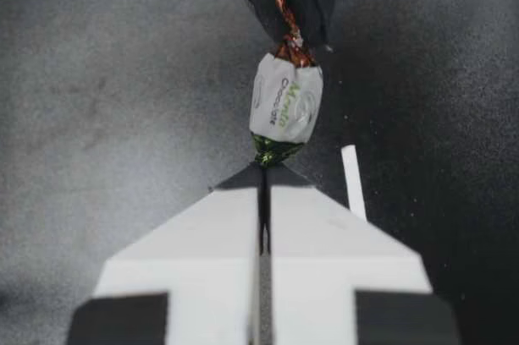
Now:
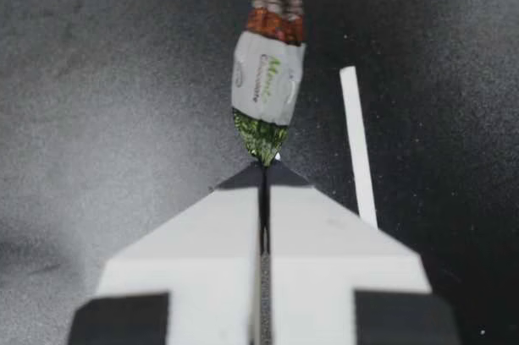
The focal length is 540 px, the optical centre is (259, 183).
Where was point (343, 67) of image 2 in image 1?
[344, 145]
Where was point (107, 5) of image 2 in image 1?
[128, 83]
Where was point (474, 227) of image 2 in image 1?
[464, 296]
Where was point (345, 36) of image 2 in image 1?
[345, 117]
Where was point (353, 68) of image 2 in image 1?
[353, 146]
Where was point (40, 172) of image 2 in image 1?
[70, 239]
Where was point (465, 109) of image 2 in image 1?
[455, 187]
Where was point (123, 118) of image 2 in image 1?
[145, 190]
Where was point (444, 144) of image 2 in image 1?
[436, 219]
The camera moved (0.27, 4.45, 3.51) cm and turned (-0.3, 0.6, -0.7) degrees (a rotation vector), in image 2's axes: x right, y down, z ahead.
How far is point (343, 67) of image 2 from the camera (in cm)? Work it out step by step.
Match in image 1: (344, 145)
Lens distortion: small
With the camera's turn undone = (344, 145) rotated by (0.3, -0.6, 0.7) degrees = (339, 143)
Parallax in y = 143 − 67 = 76 px
Pixels from centre = 143 − 183 = -40 px
Depth = (focal length × move down − pixels from centre × move ahead) / parallax = (540 × 4.45 − (-40) × 3.51) / 76 = (2403 − (-140.4)) / 76 = 2543.4 / 76 = 33.5 cm
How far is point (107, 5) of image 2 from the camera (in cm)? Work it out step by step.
Match in image 1: (128, 83)
Lens distortion: small
With the camera's turn undone = (128, 83) rotated by (0.3, -0.6, 0.7) degrees = (123, 78)
Parallax in y = 78 − 5 = 73 px
Pixels from centre = 78 − 183 = -105 px
Depth = (focal length × move down − pixels from centre × move ahead) / parallax = (540 × 4.45 − (-105) × 3.51) / 73 = (2403 − (-368.55)) / 73 = 2771.55 / 73 = 38.0 cm
